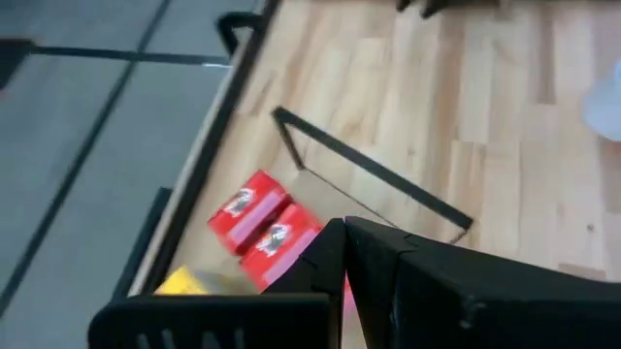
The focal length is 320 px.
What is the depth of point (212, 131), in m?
0.510
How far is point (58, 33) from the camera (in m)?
2.008
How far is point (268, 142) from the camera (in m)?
0.504
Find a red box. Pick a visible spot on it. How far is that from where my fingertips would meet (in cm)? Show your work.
Where the fingertips would meet: at (342, 232), depth ≈ 11.0 cm
Red box: at (243, 218), depth ≈ 26.7 cm
Forward = object depth - fingertip depth = 26.7 - 11.0 = 15.7 cm
Right of the fingertips ≈ -7.0 cm
Down from the fingertips ≈ 1.6 cm
Straight-line distance = sqrt(forward^2 + right^2 + down^2) = sqrt(15.7^2 + (-7.0)^2 + 1.6^2) = 17.3 cm
